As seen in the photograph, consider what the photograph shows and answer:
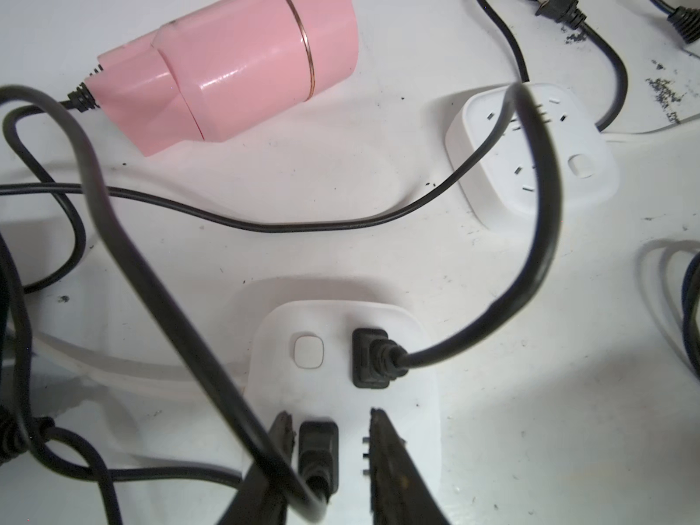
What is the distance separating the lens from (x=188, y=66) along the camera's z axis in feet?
0.497

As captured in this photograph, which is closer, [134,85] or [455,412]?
[134,85]

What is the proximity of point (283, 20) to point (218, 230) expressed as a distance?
12.4 cm

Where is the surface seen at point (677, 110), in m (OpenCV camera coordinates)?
(0.290, -0.127, 0.281)

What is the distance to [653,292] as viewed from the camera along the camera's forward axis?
0.226 metres

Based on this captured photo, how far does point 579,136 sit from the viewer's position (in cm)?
21.6

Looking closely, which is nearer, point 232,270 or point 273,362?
point 273,362

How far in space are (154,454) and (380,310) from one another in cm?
14.3

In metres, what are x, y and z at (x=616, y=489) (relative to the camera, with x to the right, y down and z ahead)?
(0.155, 0.124, 0.186)

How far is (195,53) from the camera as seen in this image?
15.2cm

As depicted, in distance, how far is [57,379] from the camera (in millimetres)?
155

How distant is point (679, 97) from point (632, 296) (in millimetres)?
200

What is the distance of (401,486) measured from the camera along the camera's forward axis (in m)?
0.067

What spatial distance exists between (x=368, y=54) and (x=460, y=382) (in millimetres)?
249

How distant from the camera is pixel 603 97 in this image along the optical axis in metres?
0.273

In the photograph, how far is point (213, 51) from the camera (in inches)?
6.12

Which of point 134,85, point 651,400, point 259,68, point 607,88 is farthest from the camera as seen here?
point 607,88

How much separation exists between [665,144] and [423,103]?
0.211 metres

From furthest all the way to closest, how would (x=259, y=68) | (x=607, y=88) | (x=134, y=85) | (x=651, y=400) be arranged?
(x=607, y=88), (x=651, y=400), (x=259, y=68), (x=134, y=85)

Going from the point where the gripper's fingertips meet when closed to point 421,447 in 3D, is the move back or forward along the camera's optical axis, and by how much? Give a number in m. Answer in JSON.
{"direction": "forward", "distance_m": 0.052}

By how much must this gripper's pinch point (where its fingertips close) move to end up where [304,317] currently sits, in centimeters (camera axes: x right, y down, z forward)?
(-1.8, -2.1, 6.0)

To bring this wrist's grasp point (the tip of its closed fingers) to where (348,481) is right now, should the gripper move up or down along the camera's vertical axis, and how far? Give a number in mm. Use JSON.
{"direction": "down", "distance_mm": 47}

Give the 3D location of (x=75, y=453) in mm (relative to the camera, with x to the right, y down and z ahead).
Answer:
(-146, 95, 148)

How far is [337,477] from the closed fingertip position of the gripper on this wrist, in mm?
59

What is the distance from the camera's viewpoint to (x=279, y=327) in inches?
6.04

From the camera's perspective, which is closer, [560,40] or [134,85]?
[134,85]

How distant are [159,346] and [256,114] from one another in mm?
148
